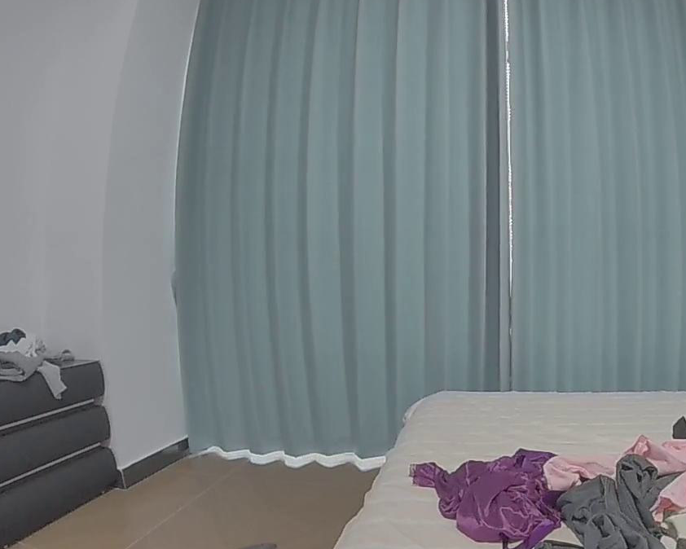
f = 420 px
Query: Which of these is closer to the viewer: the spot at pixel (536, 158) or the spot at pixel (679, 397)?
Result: the spot at pixel (679, 397)
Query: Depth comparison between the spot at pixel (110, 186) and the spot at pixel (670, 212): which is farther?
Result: the spot at pixel (110, 186)
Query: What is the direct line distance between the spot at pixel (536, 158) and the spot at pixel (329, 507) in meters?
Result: 1.66 m
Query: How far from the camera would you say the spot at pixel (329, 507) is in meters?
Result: 1.47 m
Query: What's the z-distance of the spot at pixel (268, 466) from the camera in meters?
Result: 1.94 m
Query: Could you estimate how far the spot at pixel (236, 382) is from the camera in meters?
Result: 2.08 m
